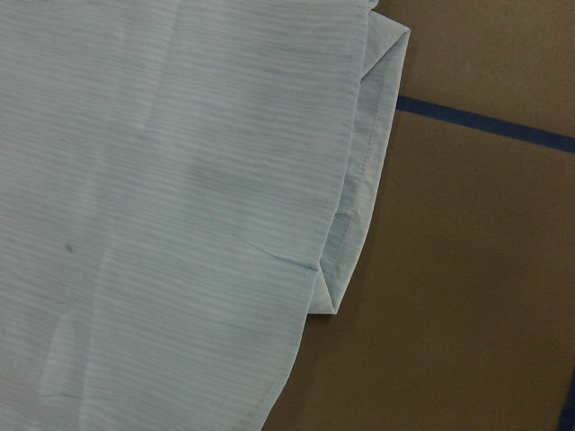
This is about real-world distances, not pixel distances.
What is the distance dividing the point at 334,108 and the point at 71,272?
223mm

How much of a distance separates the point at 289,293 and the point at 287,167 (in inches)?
3.39

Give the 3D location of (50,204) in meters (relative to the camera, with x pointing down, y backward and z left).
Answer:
(-0.007, -0.312, 0.179)

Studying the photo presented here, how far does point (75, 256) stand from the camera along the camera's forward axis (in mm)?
303

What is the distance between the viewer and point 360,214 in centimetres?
28.0

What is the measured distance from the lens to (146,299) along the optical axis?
29.1cm

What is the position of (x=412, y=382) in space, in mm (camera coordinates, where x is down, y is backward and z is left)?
(110, -273, -82)

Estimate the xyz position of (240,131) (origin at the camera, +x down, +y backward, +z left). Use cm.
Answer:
(-5.9, -29.6, 3.4)

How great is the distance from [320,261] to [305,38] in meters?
0.157

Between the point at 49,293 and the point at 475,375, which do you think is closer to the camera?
the point at 475,375

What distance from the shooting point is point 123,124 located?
0.995 ft

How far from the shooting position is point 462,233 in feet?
0.897

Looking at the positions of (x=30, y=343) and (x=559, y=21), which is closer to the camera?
(x=559, y=21)

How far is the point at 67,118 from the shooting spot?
313mm

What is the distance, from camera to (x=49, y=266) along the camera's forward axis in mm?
308

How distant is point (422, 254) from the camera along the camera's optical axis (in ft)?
0.906

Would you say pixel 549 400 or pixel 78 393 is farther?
pixel 78 393

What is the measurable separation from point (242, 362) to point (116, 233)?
128 millimetres

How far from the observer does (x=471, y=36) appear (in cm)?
27.9

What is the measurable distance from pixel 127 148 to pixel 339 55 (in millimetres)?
164

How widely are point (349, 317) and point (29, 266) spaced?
0.791ft
